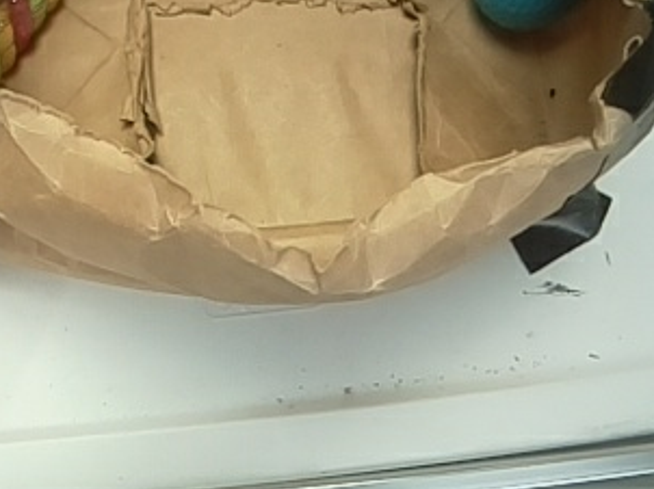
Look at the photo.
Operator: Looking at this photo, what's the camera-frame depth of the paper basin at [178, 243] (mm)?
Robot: 159
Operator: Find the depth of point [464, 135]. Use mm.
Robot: 290
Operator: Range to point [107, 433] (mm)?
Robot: 265
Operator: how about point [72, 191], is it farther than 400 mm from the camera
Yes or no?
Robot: No.
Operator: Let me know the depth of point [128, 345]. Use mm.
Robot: 272
